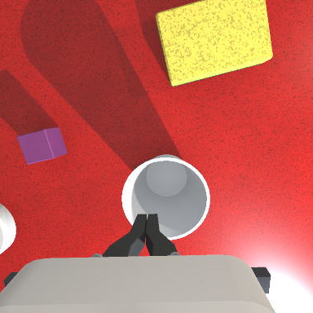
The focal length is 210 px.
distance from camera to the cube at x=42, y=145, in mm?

About 251 millimetres.

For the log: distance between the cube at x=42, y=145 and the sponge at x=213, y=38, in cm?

Roughly 22.4 centimetres.

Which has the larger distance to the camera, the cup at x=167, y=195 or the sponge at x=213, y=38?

Probably the cup.

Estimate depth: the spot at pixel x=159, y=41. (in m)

Its depth is about 0.253 metres.

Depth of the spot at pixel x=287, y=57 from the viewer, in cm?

Roughly 24.8 centimetres.

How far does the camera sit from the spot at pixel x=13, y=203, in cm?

Roughly 30.6 centimetres from the viewpoint.

